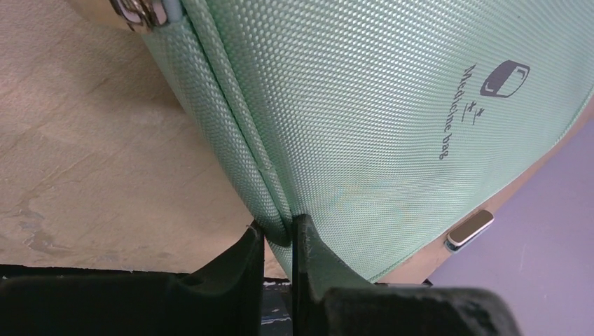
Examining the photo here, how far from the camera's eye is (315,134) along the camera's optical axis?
0.373 feet

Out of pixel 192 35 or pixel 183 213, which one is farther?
pixel 183 213

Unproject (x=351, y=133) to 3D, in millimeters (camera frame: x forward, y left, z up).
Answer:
(122, -20, 15)

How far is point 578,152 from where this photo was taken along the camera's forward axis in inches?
25.60

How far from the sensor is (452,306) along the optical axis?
0.032m

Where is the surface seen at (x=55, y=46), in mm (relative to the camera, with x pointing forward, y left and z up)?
(121, 100, 51)

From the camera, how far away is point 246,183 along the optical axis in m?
0.112

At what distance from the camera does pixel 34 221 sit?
0.521 feet

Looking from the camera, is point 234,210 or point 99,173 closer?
point 99,173

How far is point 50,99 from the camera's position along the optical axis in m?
0.131

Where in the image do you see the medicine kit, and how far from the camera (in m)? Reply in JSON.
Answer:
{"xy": [364, 105], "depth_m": 0.117}

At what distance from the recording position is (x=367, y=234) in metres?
0.176

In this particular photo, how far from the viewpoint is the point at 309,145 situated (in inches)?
4.56

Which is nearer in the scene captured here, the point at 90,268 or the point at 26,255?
the point at 26,255

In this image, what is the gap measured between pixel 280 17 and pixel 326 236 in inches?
4.25

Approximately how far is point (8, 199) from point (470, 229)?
2.103 ft

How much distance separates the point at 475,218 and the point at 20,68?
663 millimetres
